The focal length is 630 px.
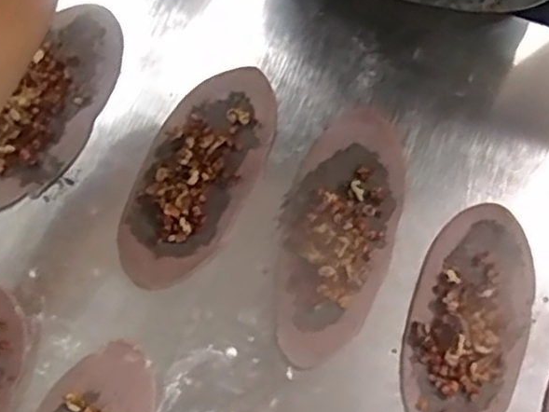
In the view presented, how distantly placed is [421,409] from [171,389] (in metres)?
0.189

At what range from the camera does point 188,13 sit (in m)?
1.039

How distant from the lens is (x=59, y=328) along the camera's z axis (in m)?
0.491

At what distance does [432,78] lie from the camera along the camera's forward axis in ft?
1.728

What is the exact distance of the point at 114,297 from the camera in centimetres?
49.9

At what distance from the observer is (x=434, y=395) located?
0.473 m

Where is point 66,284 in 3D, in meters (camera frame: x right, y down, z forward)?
(-0.164, 0.062, 0.501)

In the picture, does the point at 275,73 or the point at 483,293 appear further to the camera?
the point at 275,73

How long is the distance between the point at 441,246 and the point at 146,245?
0.763 feet

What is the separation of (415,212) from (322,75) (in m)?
0.139

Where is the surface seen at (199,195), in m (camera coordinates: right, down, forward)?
(-0.059, -0.008, 0.501)

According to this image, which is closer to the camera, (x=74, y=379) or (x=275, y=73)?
(x=74, y=379)

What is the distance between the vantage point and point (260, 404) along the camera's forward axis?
18.85 inches

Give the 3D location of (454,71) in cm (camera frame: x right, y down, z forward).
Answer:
(15.0, -11.2, 52.8)

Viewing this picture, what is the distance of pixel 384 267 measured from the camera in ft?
1.634

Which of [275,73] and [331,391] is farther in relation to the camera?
[275,73]

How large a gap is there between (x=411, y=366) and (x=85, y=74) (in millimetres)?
352

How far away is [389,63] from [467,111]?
0.076 metres

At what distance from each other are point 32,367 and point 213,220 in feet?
0.579

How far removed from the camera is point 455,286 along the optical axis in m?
0.484

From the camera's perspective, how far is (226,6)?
42.14 inches
